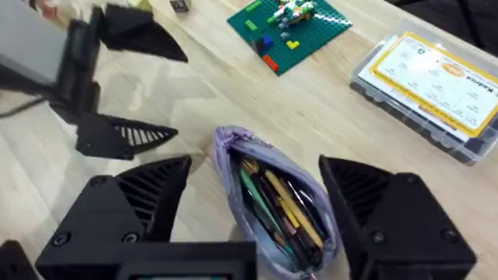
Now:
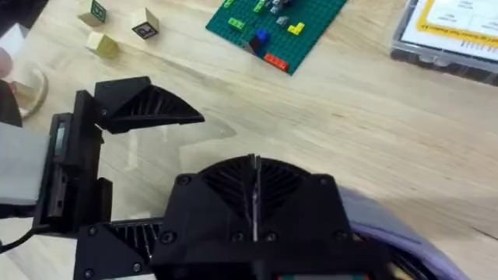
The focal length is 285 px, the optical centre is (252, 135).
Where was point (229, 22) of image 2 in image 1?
[246, 22]
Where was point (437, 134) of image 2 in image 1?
[360, 145]
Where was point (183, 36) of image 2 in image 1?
[207, 21]
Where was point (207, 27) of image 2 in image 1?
[228, 20]
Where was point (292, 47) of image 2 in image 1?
[286, 57]
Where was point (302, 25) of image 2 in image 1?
[297, 43]
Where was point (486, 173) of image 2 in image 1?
hidden
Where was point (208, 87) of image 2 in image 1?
[214, 65]
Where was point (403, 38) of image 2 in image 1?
[359, 74]
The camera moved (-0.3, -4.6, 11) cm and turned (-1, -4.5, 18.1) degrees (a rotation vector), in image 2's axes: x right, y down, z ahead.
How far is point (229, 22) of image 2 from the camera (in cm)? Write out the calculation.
In image 1: (246, 22)
Lens distortion: small
Corrected for the turn = (246, 22) rotated by (1, 4.5, -18.1) degrees = (232, 21)
Parallax in x = 232 - 229 = 3 px, too small to triangulate
Estimated depth ≈ 38.2 cm
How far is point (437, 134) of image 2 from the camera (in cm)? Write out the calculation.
In image 1: (360, 145)
Lens distortion: small
Corrected for the turn = (360, 145) rotated by (1, 4.5, -18.1) degrees = (383, 102)
Parallax in x = 383 - 437 = -54 px
Pixels from centre = 383 - 252 = 131 px
Depth = (focal length · move right - pixels from centre · move ahead) / parallax = (285 · (-0.3) - 131 · 11) / (-54) = (-85.5 - 1441) / (-54) = -1526.5 / (-54) = 28.3 cm
